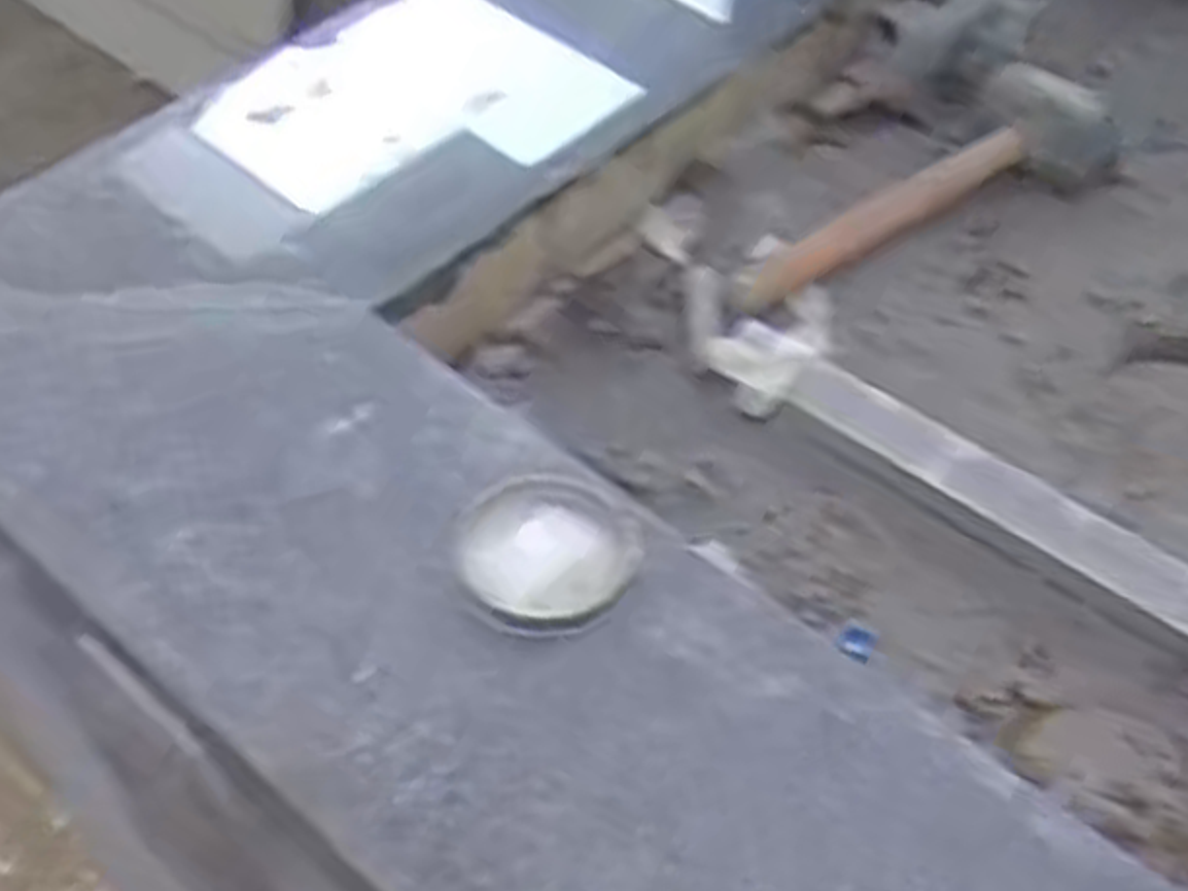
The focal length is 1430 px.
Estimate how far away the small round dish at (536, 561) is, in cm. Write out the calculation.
Endpoints: (452, 552), (643, 552)
Actual size ≈ 9.1 cm
Size in the image = 643 − 452 = 191 px
Distance = focal length × actual size / size in the image = 1430 × 9.1 / 191 = 68.1 cm
